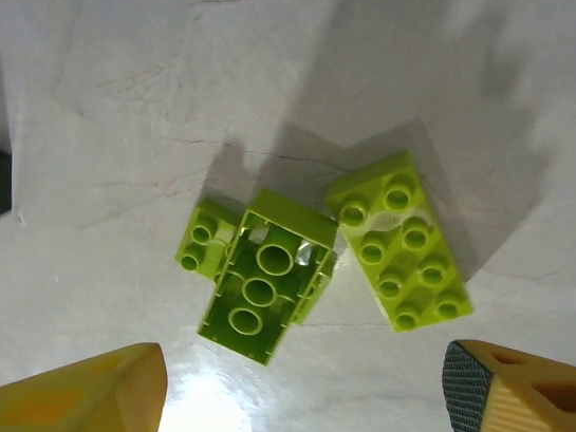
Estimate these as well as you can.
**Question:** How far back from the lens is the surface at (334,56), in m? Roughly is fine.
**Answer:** 0.14 m.

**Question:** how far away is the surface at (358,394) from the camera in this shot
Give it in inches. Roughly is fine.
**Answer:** 8 in.

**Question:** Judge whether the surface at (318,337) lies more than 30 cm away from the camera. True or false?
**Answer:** False.

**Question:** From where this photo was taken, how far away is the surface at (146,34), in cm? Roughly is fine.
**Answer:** 15 cm.

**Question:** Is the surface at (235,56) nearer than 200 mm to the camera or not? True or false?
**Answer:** True.

